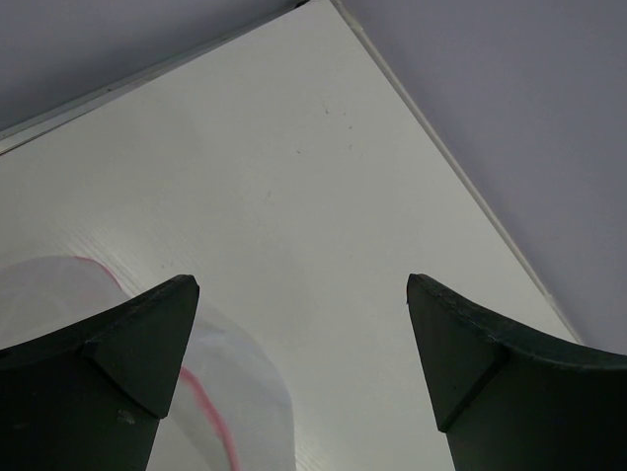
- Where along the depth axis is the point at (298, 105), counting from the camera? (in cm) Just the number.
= 46.9
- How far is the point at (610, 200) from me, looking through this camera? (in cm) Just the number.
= 49.1
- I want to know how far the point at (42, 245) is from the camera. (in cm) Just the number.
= 30.9
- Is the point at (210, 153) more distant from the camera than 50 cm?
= Nope
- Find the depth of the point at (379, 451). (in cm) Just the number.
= 41.2
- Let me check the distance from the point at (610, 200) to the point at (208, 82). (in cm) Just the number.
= 51.6
